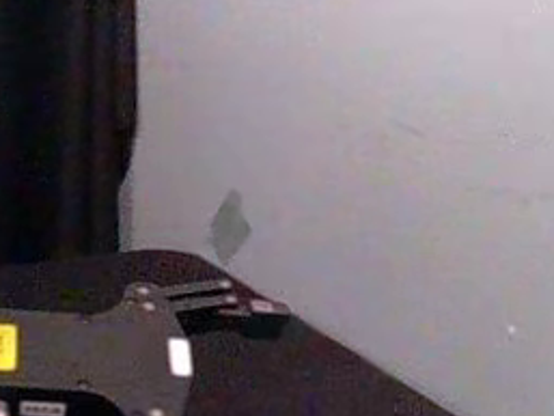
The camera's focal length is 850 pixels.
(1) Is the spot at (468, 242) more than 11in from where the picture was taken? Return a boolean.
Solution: true
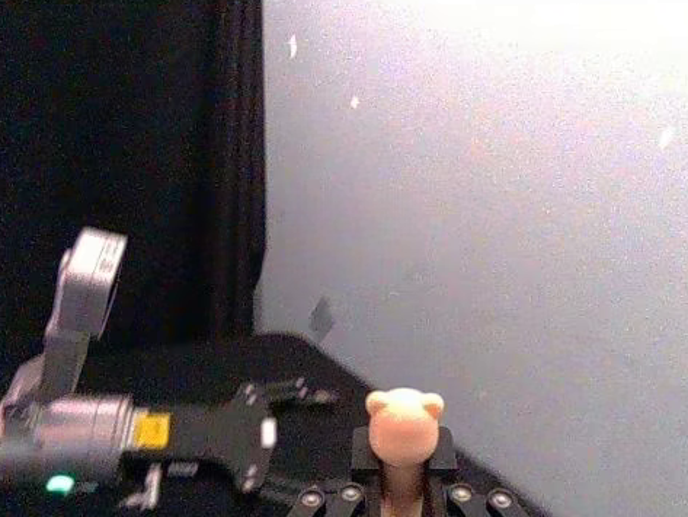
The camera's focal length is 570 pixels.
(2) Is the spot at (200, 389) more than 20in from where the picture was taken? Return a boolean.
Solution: true
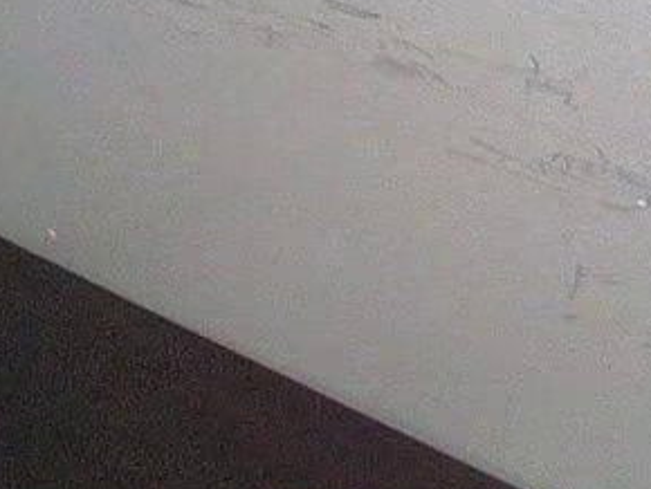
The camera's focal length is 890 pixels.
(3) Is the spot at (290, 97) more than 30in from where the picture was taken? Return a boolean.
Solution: false
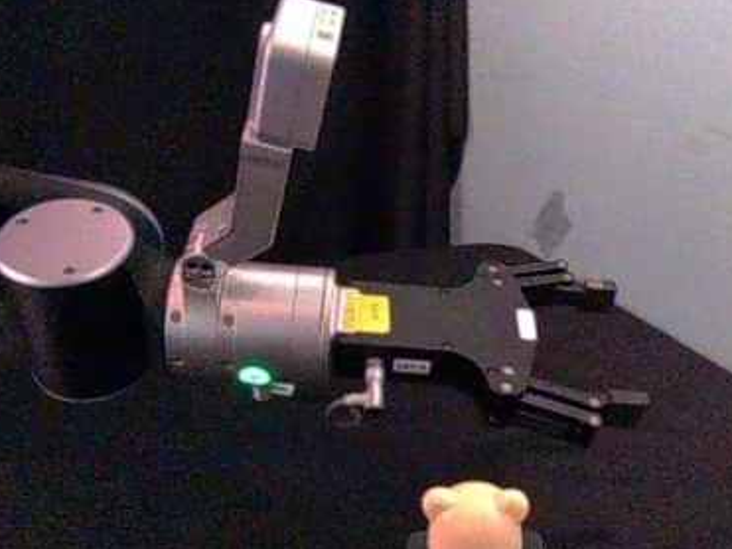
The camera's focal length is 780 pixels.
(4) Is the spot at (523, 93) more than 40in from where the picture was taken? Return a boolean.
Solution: false
